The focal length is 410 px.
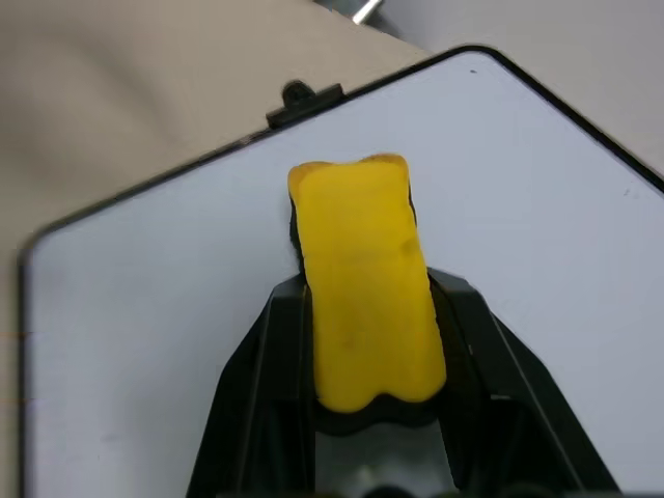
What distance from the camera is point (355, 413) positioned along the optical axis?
0.08 metres

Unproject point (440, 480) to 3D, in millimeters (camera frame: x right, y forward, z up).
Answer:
(26, 91, -52)

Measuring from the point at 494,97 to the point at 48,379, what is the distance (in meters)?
0.17

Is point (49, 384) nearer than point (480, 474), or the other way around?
point (480, 474)

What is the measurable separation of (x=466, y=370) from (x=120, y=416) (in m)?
0.10

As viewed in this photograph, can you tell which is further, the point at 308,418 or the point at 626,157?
the point at 626,157

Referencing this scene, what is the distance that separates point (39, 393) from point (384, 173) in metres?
0.12

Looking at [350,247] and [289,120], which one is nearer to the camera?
[350,247]

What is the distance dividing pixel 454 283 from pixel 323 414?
0.04 m

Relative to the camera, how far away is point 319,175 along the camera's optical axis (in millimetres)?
104

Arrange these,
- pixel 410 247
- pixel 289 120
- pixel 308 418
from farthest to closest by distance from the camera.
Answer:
pixel 289 120 > pixel 410 247 > pixel 308 418

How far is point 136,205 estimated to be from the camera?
5.72 inches

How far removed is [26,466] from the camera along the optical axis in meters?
0.11

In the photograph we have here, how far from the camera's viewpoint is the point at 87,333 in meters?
0.13

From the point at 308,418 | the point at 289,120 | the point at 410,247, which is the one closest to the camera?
the point at 308,418

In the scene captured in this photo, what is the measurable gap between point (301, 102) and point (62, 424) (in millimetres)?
133

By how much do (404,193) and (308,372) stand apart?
5.3 centimetres

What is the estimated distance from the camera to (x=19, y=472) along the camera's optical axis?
108mm

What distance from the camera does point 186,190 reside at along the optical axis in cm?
14.6

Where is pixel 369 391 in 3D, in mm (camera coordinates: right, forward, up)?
(8, 77, -27)

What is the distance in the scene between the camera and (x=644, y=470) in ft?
0.29

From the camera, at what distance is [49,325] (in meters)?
0.13

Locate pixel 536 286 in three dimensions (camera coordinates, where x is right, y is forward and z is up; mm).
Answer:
(58, 112, -10)
